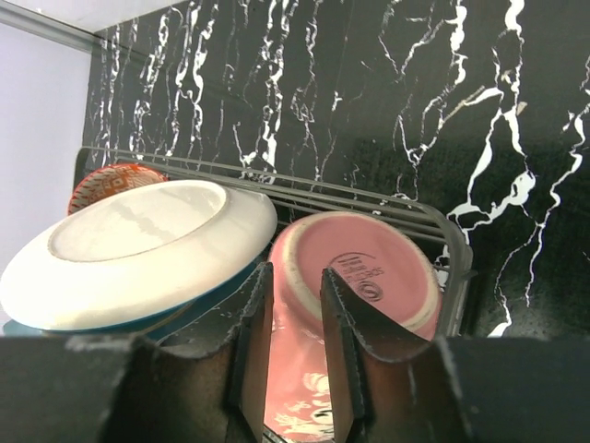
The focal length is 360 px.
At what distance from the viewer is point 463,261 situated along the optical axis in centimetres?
23.5

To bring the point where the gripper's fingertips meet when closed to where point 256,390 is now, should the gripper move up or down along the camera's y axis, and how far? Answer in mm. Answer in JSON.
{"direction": "down", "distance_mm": 25}

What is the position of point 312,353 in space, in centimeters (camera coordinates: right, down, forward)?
(0.6, 5.2, 14.7)

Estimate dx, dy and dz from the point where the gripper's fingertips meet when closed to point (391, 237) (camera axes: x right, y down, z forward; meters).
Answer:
(0.049, -0.013, 0.033)

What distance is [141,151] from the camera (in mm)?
536

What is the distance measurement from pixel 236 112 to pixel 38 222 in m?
0.538

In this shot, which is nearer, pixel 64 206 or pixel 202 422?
pixel 202 422

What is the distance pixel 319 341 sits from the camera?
14.5cm

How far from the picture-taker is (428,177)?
0.836 ft

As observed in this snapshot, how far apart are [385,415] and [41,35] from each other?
2.701ft

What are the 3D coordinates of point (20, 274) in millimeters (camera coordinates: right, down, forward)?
(-178, 31, 228)

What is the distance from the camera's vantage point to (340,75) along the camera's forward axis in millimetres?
305

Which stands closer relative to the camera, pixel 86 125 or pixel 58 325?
pixel 58 325

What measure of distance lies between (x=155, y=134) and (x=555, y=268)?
489mm

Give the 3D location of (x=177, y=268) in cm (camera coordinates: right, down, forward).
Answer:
(-7.2, 2.5, 21.4)

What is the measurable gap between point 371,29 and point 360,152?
0.325 feet

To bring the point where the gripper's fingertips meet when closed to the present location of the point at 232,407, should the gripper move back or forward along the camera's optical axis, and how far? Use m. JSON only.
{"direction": "back", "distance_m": 0.083}

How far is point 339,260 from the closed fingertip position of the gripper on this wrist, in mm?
31

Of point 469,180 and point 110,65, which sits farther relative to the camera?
point 110,65

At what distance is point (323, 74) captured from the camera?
1.042 ft

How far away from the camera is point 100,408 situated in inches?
1.19

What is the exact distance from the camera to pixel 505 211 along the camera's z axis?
0.222m

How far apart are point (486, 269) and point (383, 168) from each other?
4.01 inches

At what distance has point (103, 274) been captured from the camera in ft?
0.687

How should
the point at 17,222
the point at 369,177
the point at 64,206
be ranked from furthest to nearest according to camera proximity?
the point at 64,206, the point at 17,222, the point at 369,177

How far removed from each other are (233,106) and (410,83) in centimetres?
20.5

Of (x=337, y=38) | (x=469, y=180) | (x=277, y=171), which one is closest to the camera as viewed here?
(x=469, y=180)
